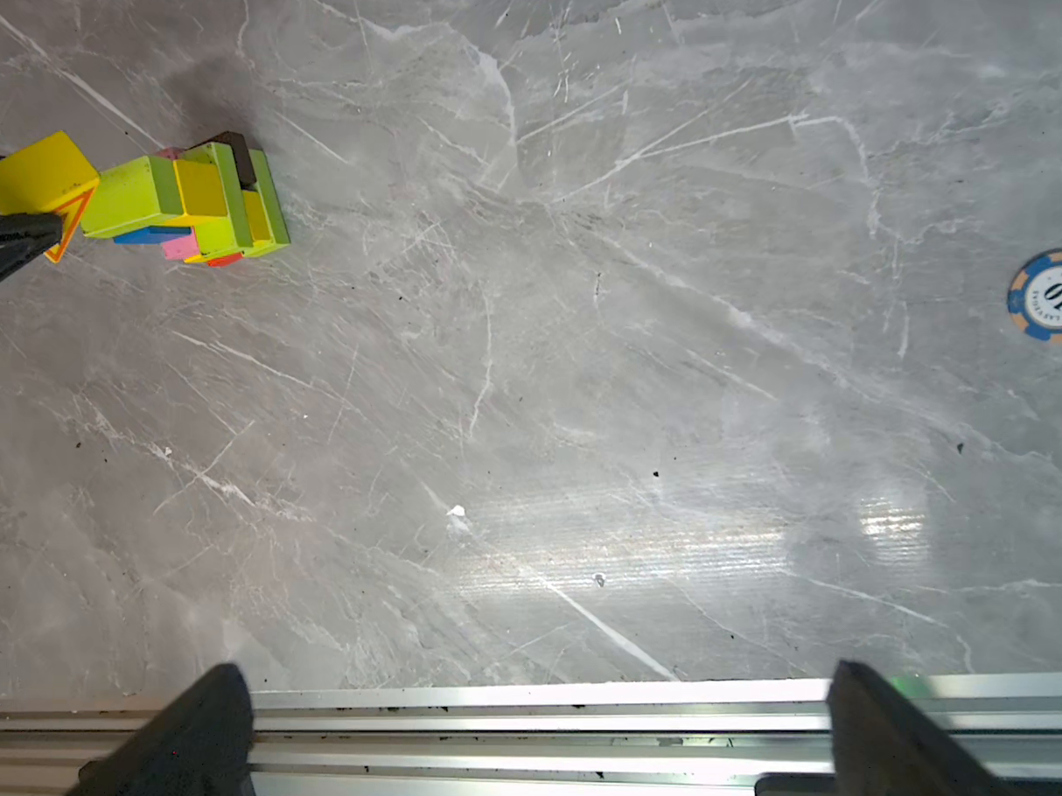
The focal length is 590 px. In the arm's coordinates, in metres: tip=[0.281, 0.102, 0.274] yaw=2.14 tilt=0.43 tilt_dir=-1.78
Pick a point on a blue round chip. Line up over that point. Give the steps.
Blue round chip: pixel (1060, 289)
Going straight down, the gripper lands at: (673, 374)
Gap right in the image ~ 0.180 m
Gap up in the image ~ 0.049 m
Image right, in the arm's axes = (cos(yaw), sin(yaw)) = (cos(2.14), sin(2.14)) = (-0.539, 0.842)
Image up, in the arm's axes = (-sin(yaw), cos(yaw)) = (-0.842, -0.539)
Move = gap right * image right + gap up * image up = 0.180 * (-0.539, 0.842) + 0.049 * (-0.842, -0.539) = (-0.138, 0.125) m
Target = tip + move = (0.281, 0.102) + (-0.138, 0.125) = (0.143, 0.227) m
Distance to move = sqrt((-0.138)**2 + 0.125**2) = 0.186 m
Lined up already (within 0.02 m)? 0.186 >= 0.02, so no
